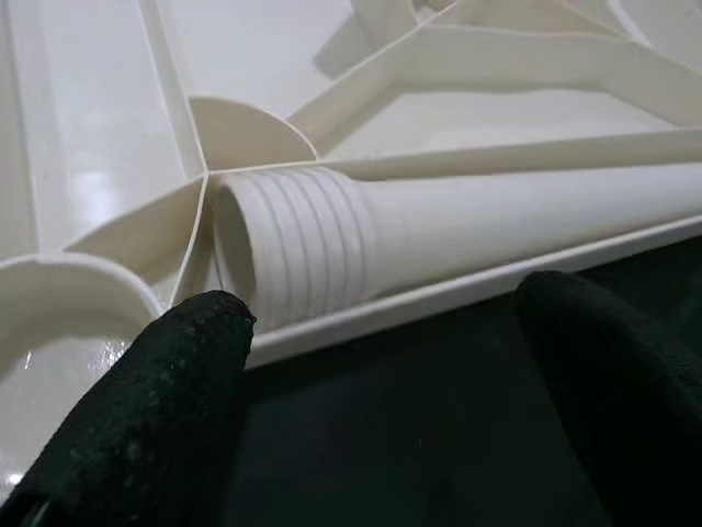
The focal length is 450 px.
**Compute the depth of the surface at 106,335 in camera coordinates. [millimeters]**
121 mm

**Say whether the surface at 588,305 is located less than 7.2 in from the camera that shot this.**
Yes

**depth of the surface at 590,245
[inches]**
6.5 in

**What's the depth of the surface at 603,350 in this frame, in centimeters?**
7.2 cm

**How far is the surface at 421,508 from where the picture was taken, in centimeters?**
13.1 cm

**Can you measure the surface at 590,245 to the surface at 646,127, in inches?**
6.3 in

